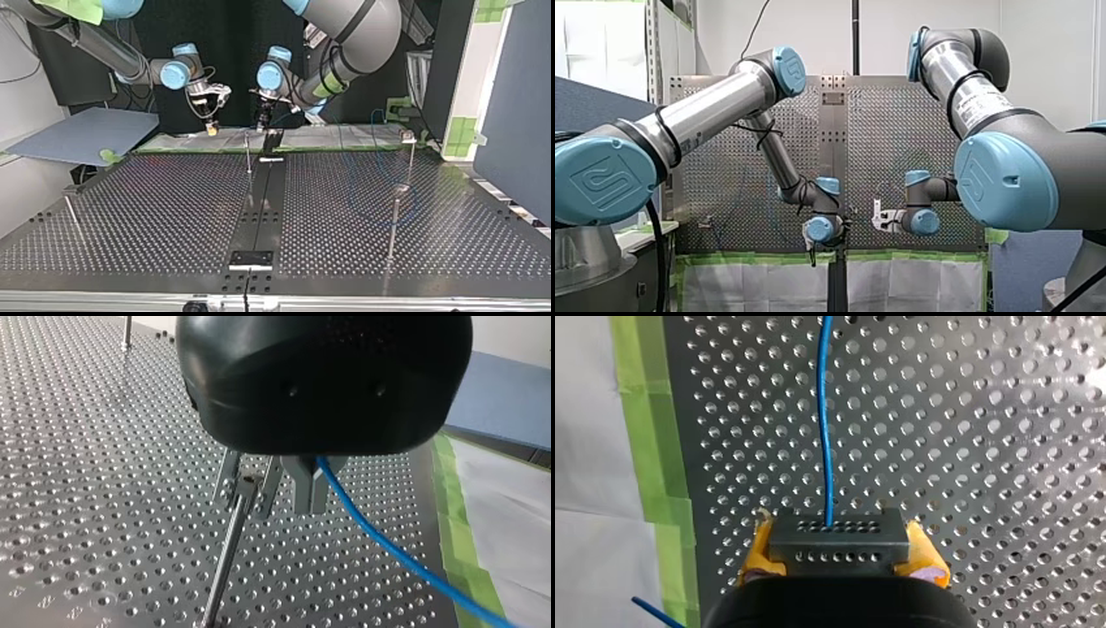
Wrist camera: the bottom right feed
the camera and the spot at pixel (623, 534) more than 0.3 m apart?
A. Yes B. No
A
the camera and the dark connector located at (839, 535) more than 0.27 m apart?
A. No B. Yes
A
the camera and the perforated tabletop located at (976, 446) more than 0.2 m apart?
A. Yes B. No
A
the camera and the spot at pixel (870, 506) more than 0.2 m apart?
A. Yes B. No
A
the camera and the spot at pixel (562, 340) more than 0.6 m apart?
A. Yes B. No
B
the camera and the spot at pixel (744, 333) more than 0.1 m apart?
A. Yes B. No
A
